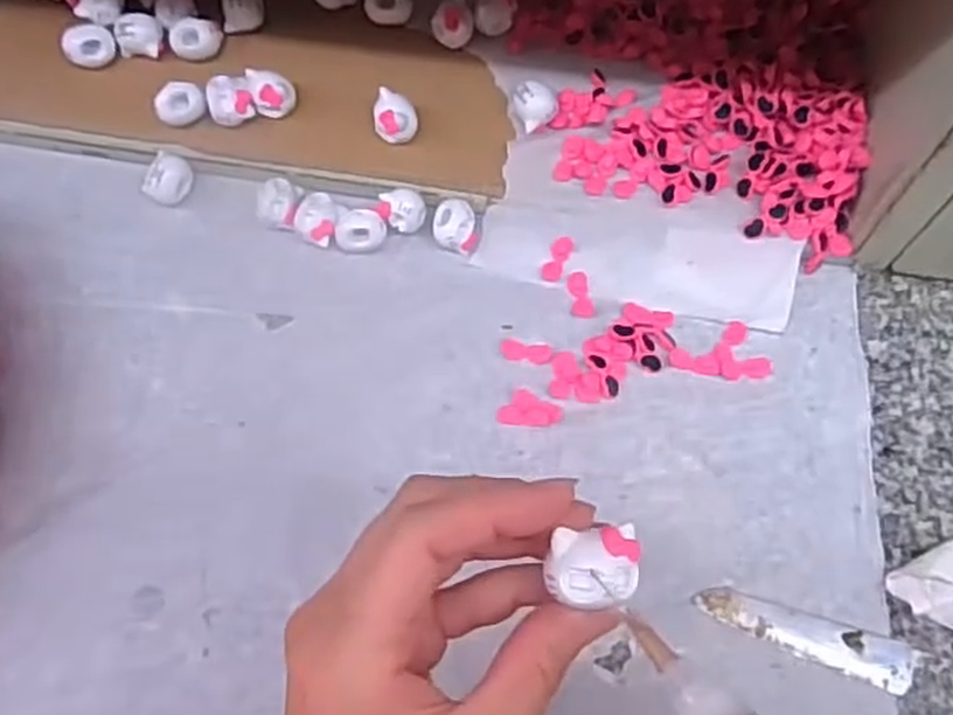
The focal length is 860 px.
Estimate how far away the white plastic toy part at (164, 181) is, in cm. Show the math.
Edges: (180, 156), (157, 202)
Actual size ≈ 2.7 cm
Apparent size = √((180 − 157)² + (202 − 156)²) = 51 px
Depth = focal length × actual size ÷ apparent size = 860 × 2.7 ÷ 51 = 45.5 cm
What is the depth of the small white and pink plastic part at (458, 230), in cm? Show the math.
Edges: (456, 198), (456, 252)
Actual size ≈ 2.8 cm
Apparent size = 252 − 198 = 54 px
Depth = focal length × actual size ÷ apparent size = 860 × 2.8 ÷ 54 = 44.6 cm
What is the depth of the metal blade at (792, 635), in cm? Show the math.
Edges: (701, 590), (913, 674)
Actual size ≈ 10.0 cm
Apparent size = √((913 − 701)² + (674 − 590)²) = 228 px
Depth = focal length × actual size ÷ apparent size = 860 × 10.0 ÷ 228 = 37.7 cm
